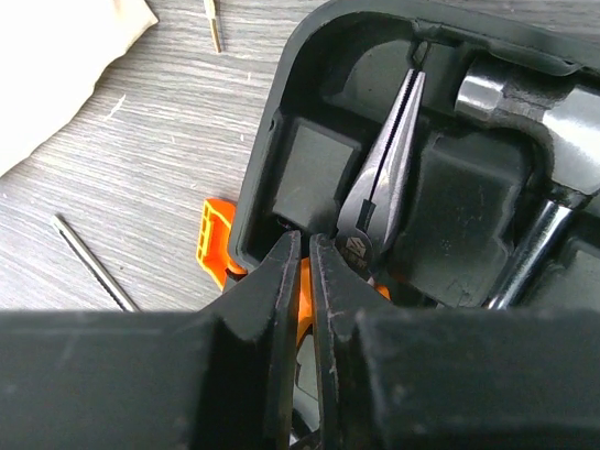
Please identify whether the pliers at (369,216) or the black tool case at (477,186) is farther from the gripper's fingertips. The black tool case.
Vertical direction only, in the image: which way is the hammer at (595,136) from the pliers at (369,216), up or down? Up.
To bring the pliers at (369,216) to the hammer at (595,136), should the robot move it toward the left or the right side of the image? Right.
